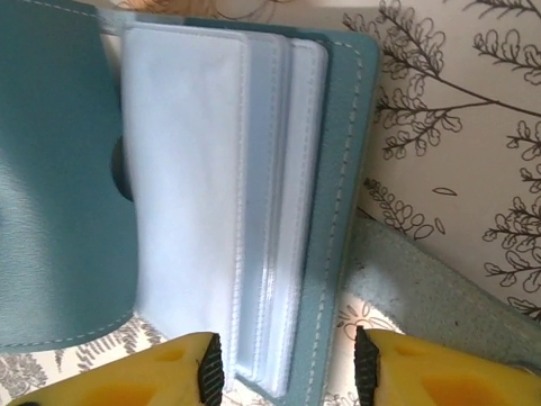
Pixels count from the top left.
### In terms of depth, which comes first from the camera: the surface at column 353, row 253 or the surface at column 151, row 395?
[1] the surface at column 353, row 253 [2] the surface at column 151, row 395
[2]

### Which is farther away in this picture, the surface at column 268, row 397 or the surface at column 395, row 172?
[1] the surface at column 395, row 172 [2] the surface at column 268, row 397
[2]

### Compute the depth of the surface at column 426, row 209 in camera coordinates.
[1] 98 millimeters [2] 45 millimeters [3] 20 millimeters
[1]

### What's the camera's distance to the surface at column 242, row 55?
[1] 95 millimeters [2] 167 millimeters
[1]

### Looking at this photo, what's the depth of the surface at column 313, row 161?
[1] 387 millimeters [2] 198 millimeters [3] 101 millimeters
[3]

